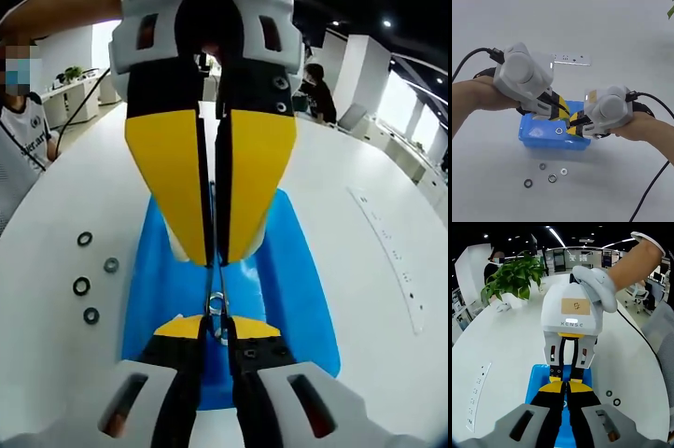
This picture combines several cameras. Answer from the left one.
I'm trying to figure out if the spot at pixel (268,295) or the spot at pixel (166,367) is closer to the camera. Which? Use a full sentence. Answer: From the camera's viewpoint, the closer of the spot at pixel (268,295) and the spot at pixel (166,367) is the spot at pixel (166,367).
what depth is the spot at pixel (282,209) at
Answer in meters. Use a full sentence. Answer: From the lens, the spot at pixel (282,209) is about 0.177 m away.
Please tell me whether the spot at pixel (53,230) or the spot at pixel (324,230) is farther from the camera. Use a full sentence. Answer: Of the spot at pixel (53,230) and the spot at pixel (324,230), the one with the larger depth is the spot at pixel (324,230).
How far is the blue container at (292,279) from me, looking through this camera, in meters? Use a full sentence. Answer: The distance between the lens and the blue container at (292,279) is 0.147 m.
